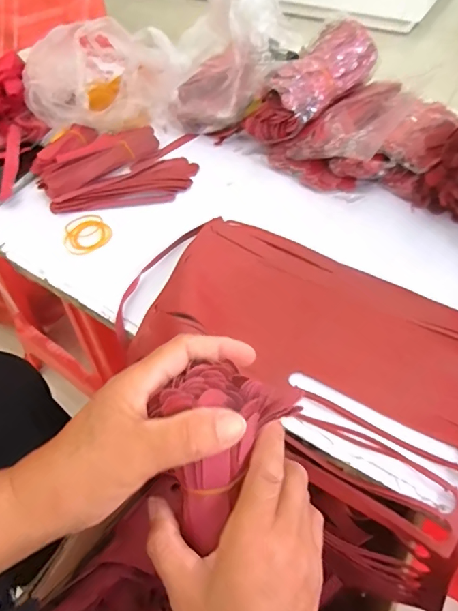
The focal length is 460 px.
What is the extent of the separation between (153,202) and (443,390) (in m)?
0.378

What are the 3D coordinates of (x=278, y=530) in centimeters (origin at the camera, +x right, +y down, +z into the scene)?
(2.9, 13.4, 27.6)

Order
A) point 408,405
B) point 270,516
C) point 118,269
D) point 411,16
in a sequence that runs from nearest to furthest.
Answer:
point 270,516, point 408,405, point 118,269, point 411,16

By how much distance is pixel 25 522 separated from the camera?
246 mm

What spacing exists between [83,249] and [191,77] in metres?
0.292

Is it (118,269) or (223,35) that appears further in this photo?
(223,35)

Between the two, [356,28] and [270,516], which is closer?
[270,516]

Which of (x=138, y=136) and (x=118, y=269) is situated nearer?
(x=118, y=269)

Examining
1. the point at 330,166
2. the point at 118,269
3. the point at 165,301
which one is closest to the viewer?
the point at 165,301

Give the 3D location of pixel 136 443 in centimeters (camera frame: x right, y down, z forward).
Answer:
(-5.0, 7.5, 25.3)

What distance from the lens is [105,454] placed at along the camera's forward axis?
0.253m

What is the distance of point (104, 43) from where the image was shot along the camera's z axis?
0.651m

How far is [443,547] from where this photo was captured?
32.9cm

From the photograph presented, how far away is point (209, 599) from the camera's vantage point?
0.259 meters

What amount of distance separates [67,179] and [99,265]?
143 mm

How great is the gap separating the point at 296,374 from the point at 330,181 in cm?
26.8

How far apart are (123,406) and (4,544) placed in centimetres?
9.3

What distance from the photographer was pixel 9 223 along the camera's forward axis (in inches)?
22.20

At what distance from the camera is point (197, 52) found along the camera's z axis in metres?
0.683

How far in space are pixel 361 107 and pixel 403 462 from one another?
1.340 feet

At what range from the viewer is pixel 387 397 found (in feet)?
1.296

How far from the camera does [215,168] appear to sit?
605 millimetres

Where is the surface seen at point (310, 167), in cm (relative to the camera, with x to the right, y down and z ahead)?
(9.9, -16.8, 56.5)
